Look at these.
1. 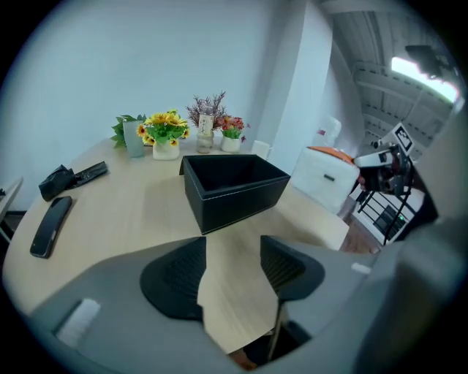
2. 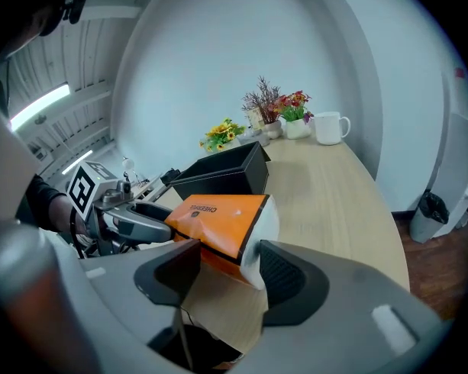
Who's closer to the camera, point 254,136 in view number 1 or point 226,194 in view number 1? It's point 226,194 in view number 1.
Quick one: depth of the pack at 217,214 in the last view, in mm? Roughly 110 millimetres.
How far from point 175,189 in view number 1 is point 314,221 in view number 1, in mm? They're about 382 millimetres apart.
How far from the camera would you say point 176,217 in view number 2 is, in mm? Maybe 132 millimetres.
